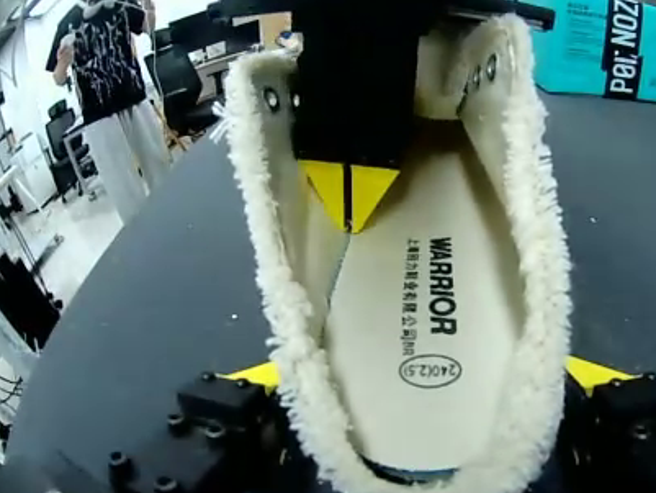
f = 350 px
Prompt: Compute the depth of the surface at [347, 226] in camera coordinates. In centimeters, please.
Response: 14.6 centimeters or so.

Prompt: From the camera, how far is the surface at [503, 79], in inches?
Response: Roughly 3.4 inches from the viewpoint.

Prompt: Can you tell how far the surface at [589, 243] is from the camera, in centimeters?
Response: Maybe 13.6 centimeters.

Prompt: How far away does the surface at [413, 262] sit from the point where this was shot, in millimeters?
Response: 120 millimeters, roughly.

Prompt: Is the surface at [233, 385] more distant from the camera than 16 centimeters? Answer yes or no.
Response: No

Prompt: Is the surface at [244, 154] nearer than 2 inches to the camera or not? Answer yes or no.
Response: No

